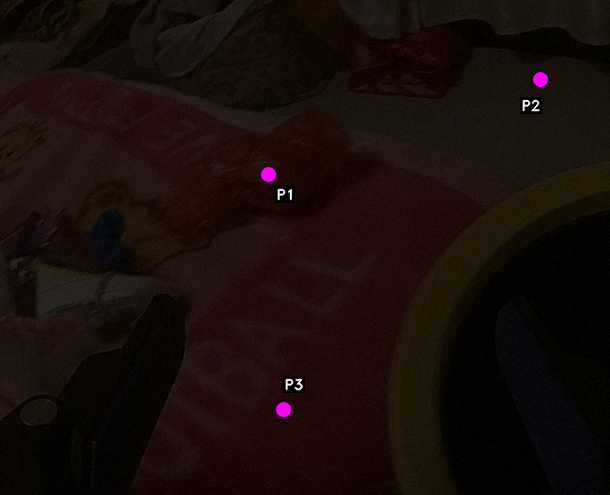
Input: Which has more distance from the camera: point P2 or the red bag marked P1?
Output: Point P2.
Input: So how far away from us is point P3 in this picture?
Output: About 26.0 cm.
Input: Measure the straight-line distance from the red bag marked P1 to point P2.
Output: About 125.3 cm.
